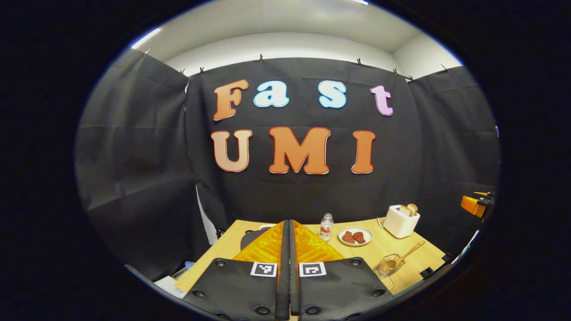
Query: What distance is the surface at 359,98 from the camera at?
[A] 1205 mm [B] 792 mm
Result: B
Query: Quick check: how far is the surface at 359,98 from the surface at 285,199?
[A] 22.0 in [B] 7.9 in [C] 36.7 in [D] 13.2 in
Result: C
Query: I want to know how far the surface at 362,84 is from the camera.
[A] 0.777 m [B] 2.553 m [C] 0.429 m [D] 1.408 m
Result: A
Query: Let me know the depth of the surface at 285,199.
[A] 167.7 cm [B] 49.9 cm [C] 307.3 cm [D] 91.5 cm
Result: D
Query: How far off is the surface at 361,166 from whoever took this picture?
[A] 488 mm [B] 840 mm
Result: B
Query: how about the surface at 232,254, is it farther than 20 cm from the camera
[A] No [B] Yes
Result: B
